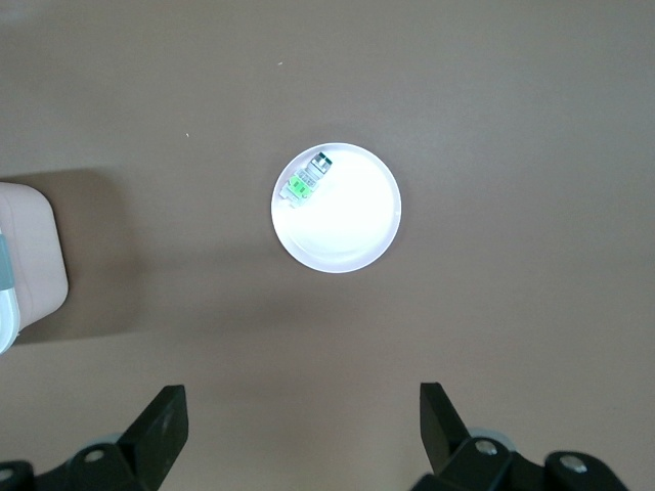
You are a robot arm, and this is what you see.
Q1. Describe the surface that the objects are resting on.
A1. A plain, smooth grey-brown surface.

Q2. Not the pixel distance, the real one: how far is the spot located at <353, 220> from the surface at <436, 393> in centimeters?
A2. The estimated distance from the surface at <436, 393> to the spot located at <353, 220> is 45.1 centimeters.

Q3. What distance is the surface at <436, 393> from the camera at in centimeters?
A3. The surface at <436, 393> is at a depth of 13.7 centimeters.

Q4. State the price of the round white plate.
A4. Can't tell from the photo.

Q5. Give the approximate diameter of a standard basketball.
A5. A standard basketball is about 24 centimetres in diameter.

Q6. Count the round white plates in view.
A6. One.

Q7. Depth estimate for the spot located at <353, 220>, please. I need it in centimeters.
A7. Measured from the camera, the spot located at <353, 220> is 57.9 centimeters away.

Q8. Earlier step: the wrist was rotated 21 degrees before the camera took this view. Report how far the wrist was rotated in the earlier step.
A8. The wrist was rotated 21 degrees.

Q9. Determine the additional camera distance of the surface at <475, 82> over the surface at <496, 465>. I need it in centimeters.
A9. Along the optical axis, the surface at <475, 82> lies beyond the surface at <496, 465> by 45.4 centimeters.

